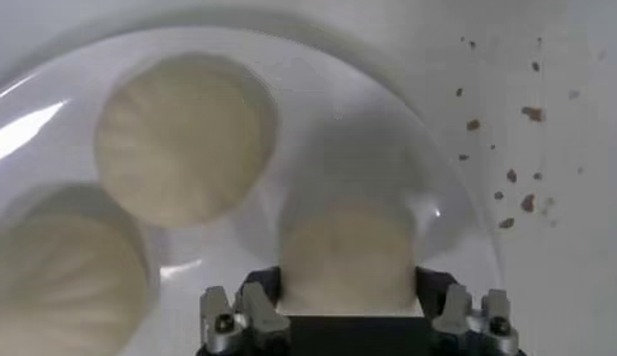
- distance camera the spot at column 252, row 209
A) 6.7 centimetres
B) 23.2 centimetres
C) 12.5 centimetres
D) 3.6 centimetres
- B
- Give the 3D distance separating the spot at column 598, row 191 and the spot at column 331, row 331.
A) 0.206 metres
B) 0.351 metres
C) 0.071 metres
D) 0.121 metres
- A
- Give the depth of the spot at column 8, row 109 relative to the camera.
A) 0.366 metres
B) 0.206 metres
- B
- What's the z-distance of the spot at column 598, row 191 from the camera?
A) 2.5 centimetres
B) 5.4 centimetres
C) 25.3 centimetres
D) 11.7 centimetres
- C
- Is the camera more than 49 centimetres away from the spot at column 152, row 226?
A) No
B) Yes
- A
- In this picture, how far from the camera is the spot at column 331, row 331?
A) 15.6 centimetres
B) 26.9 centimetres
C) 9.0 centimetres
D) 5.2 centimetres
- A
